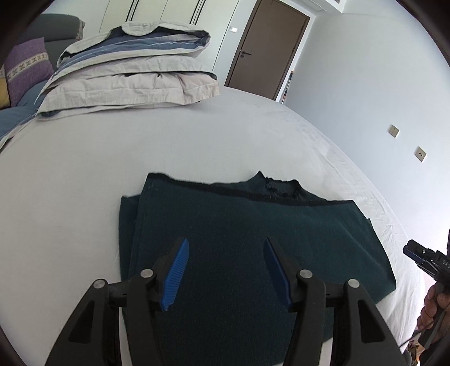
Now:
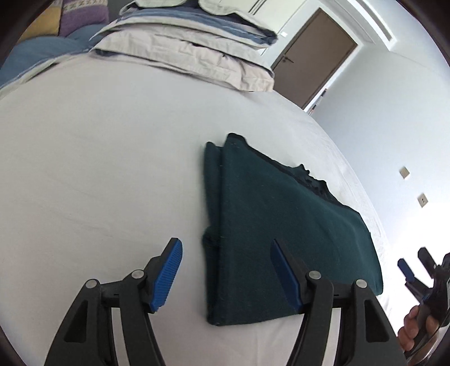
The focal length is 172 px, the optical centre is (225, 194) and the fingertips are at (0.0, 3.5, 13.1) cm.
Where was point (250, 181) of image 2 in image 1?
[173, 226]
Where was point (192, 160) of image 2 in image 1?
[111, 223]
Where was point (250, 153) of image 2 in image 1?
[176, 189]
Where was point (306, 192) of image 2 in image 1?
[266, 208]
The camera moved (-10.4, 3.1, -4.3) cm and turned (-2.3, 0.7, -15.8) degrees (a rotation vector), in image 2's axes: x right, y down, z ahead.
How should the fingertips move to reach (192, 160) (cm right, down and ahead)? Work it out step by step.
In image 1: (111, 223)
Lens distortion: too large to triangulate
Estimated depth ≈ 22.6 cm
Right of the camera = (x - centre x) × depth / focal length = (192 - 225) × 22.6 / 172 = -4.3 cm
Down from the camera = (y - centre y) × depth / focal length = (160 - 194) × 22.6 / 172 = -4.5 cm
From the fingertips = (right, down, depth) - fingertips = (-4.3, -4.5, 22.6) - (0.0, 3.5, 13.1) = (-4.3, -8.0, 9.5) cm
Between the fingers? no
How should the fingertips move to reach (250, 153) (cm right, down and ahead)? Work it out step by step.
In image 1: (176, 189)
Lens distortion: small
With the camera's turn undone = (176, 189) rotated by (2.3, -0.7, 15.8) degrees = (178, 169)
Shift in x = 178 - 250 = -72 px
Pixels from centre = 178 - 225 = -47 px
Depth = (focal length × move right - pixels from centre × move ahead) / shift = (172 × (-10.4) - (-47) × (-4.3)) / (-72) = (-1788.8 - 202.1) / (-72) = -1990.9 / (-72) = 27.7 cm
Right of the camera ≈ 4.1 cm
Down from the camera ≈ -6.7 cm
From the fingertips = (right, down, depth) - fingertips = (4.1, -6.7, 27.7) - (0.0, 3.5, 13.1) = (4.1, -10.2, 14.6) cm
Between the fingers? no
